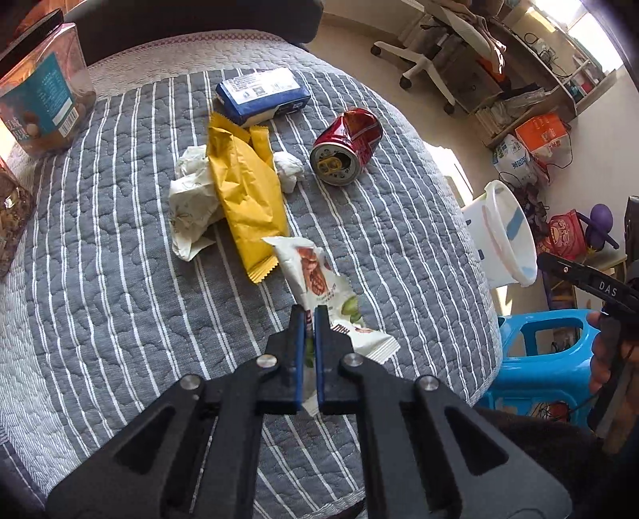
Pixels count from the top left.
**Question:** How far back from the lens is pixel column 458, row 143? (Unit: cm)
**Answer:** 94 centimeters.

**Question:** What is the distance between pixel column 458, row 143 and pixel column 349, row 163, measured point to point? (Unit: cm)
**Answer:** 110 centimeters.

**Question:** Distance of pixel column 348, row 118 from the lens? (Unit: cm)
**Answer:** 22 centimeters.

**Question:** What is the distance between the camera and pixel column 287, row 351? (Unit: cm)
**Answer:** 8 centimeters.

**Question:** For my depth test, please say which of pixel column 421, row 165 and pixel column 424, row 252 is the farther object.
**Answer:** Pixel column 421, row 165.

